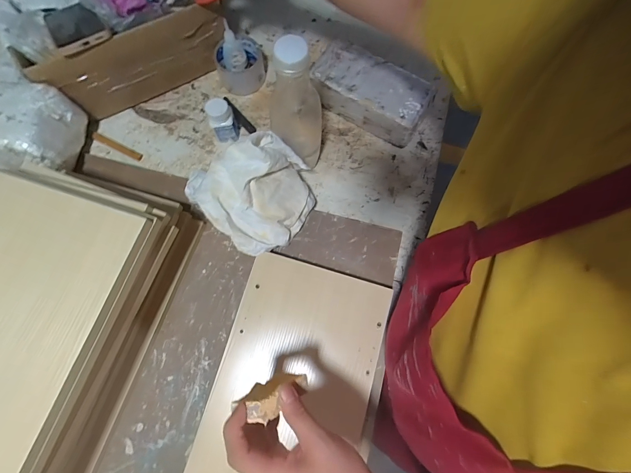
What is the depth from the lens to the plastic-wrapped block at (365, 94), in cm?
54.8
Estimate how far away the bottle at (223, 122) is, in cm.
52.3
